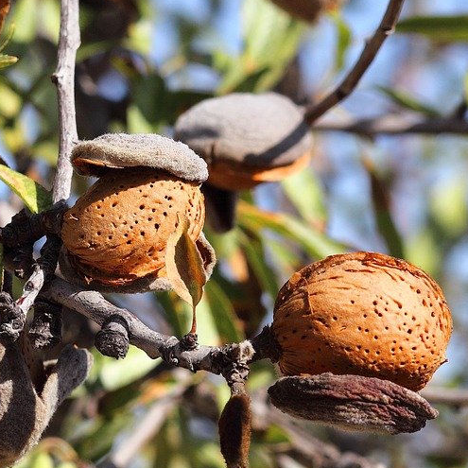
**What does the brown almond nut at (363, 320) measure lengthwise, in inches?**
Best guess, 1.2 inches.

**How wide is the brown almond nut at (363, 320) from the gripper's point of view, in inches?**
0.8 inches or so.

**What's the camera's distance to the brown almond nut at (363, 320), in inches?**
It's roughly 10.7 inches from the lens.

